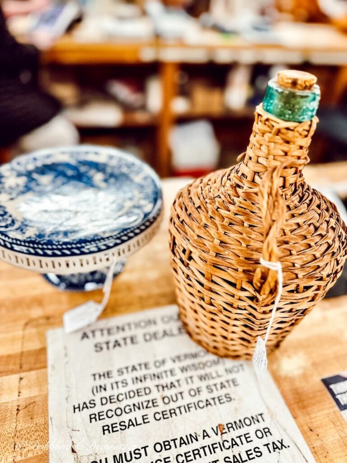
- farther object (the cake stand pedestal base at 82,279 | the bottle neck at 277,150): The cake stand pedestal base.
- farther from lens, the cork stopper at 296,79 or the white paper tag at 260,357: The white paper tag.
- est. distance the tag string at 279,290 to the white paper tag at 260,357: 9.2 cm.
